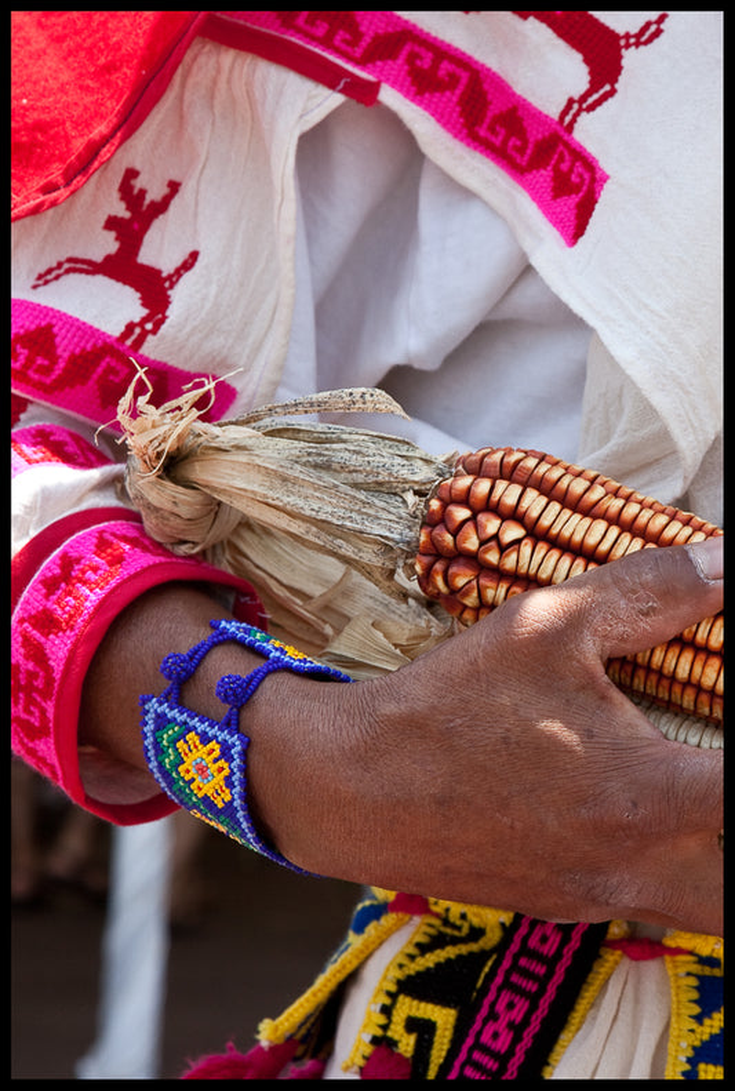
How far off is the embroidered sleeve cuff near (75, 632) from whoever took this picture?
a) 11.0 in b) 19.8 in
b)
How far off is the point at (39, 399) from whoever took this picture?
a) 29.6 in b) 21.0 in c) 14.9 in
b)
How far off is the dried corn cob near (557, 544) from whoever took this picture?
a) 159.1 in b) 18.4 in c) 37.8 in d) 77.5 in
b)
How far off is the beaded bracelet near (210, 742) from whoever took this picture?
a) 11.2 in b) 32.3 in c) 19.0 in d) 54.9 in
c)
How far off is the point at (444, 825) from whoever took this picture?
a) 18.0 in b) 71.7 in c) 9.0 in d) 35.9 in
a)
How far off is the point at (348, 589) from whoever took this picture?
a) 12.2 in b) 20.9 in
b)
